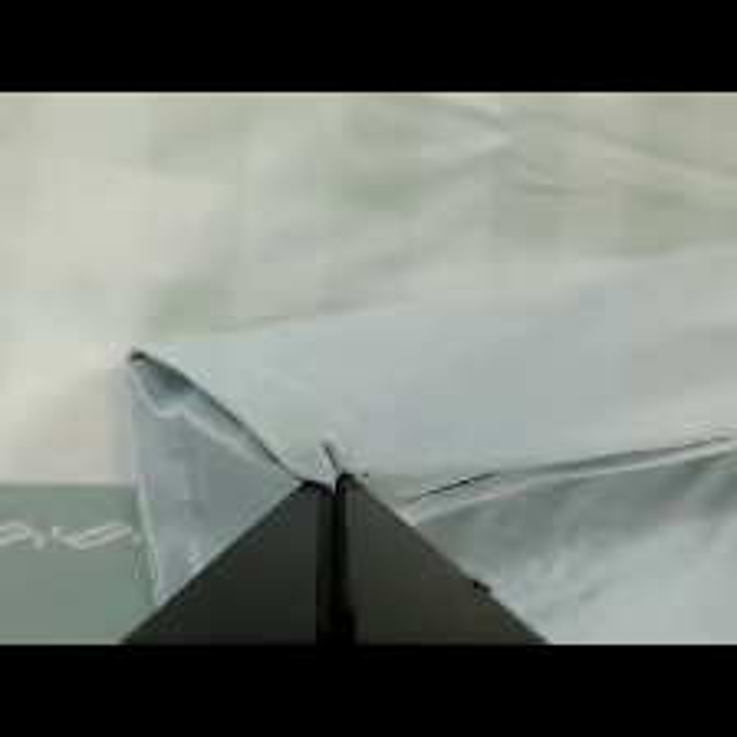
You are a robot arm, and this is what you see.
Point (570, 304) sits 37.3 cm from the camera.
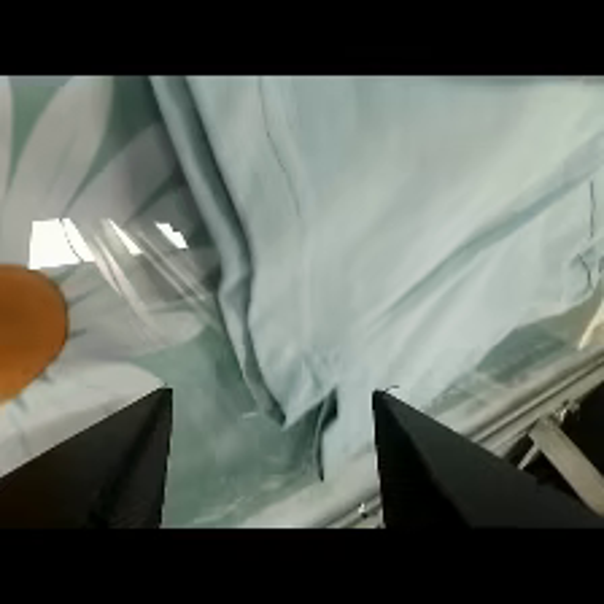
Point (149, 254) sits 15.4 cm from the camera.
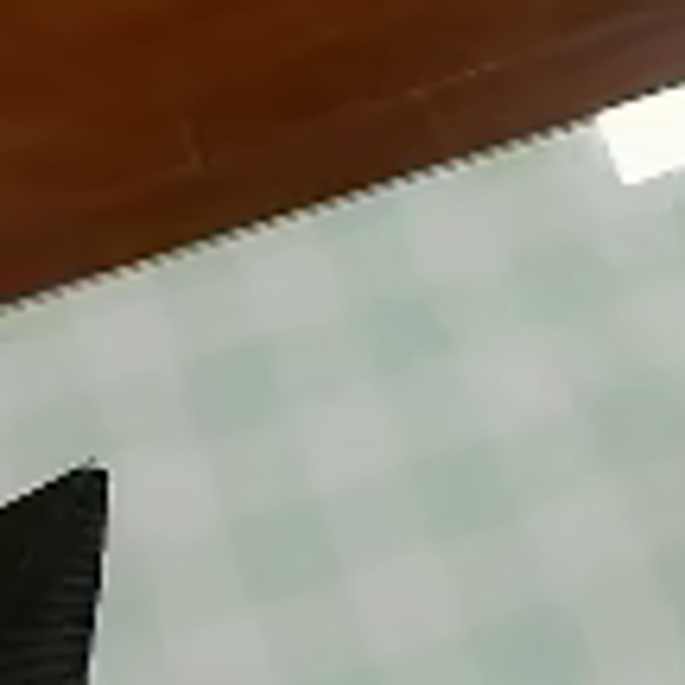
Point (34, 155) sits 66.7 cm from the camera.
